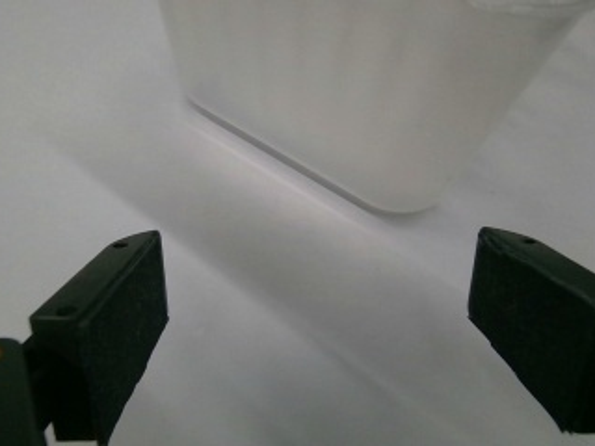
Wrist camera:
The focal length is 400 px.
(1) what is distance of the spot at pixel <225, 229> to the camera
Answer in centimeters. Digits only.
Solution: 16.2
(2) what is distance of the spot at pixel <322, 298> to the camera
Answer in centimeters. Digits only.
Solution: 15.0
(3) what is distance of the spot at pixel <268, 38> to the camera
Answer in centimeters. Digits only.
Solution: 12.9
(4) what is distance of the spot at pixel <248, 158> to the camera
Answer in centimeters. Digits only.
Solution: 18.2
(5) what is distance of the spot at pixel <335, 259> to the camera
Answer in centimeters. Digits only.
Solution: 16.0
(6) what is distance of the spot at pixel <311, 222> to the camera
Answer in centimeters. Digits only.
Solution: 16.8
